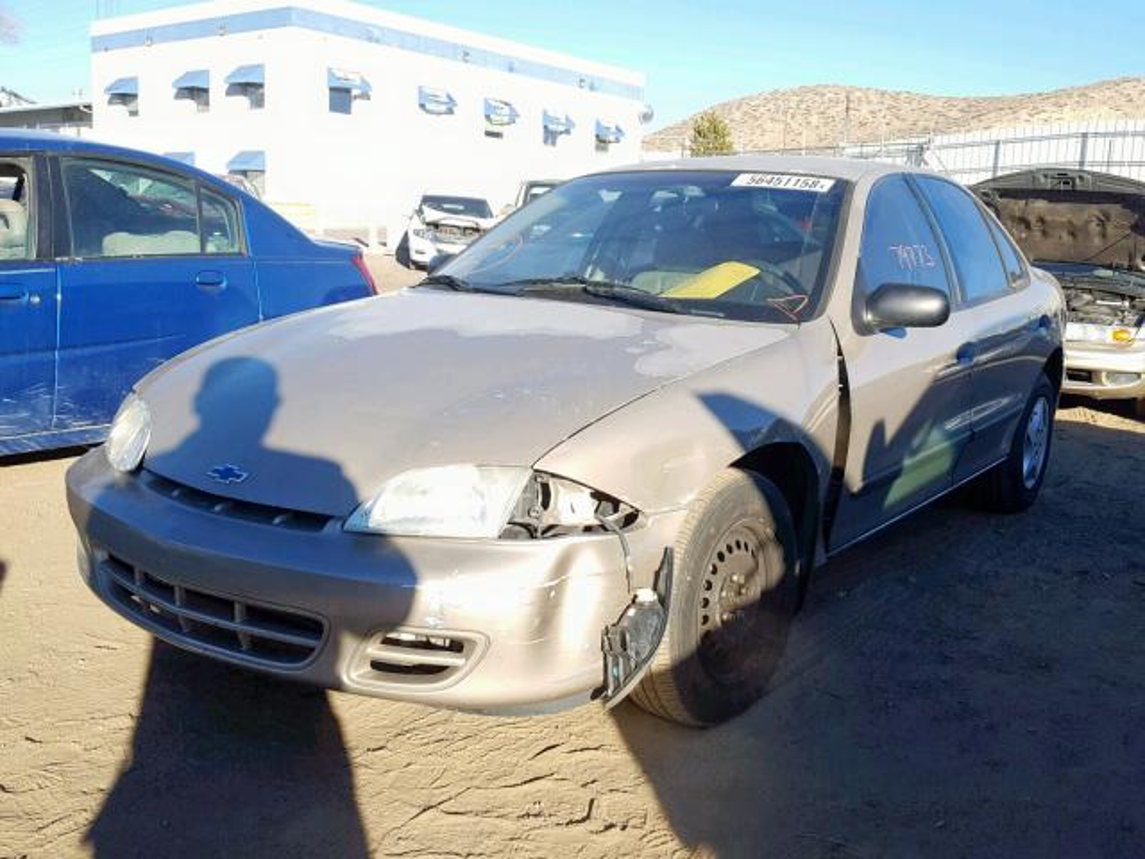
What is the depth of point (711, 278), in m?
3.639
